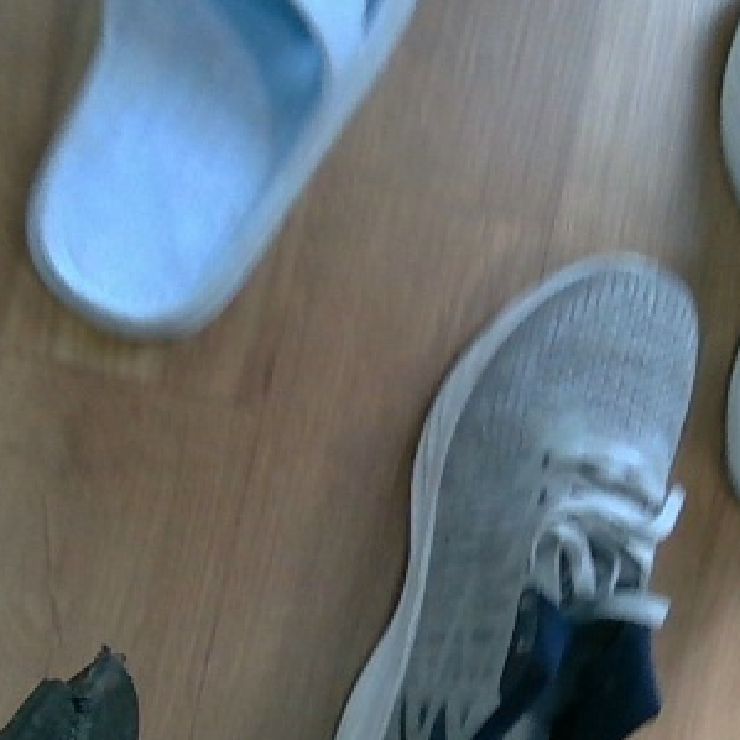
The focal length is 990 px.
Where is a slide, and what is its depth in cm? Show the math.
Location: (231, 90)
Endpoints: (97, 42), (339, 128)
Apparent size = sqrt((339 - 97)^2 + (128 - 42)^2) = 257 px
Actual size ≈ 8.6 cm
Distance = focal length * actual size / apparent size = 990 * 8.6 / 257 = 33.1 cm
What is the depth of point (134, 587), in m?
0.372
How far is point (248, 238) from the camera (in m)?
0.352
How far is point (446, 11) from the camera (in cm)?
39.1
